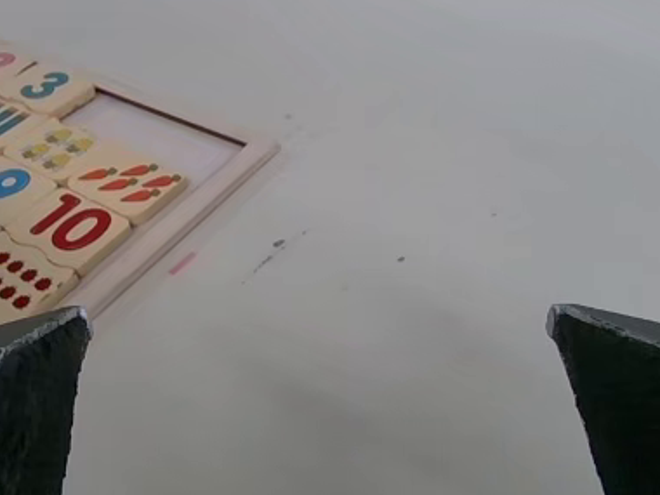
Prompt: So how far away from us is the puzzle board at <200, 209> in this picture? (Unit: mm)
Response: 226 mm.

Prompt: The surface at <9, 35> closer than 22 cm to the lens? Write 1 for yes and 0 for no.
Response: 0

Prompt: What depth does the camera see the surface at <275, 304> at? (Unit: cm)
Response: 19.9 cm.

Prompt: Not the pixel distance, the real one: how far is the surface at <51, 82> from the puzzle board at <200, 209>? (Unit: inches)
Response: 4.3 in.

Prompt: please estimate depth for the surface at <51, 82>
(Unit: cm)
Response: 28.0 cm.

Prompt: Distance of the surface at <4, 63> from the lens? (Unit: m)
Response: 0.292 m.

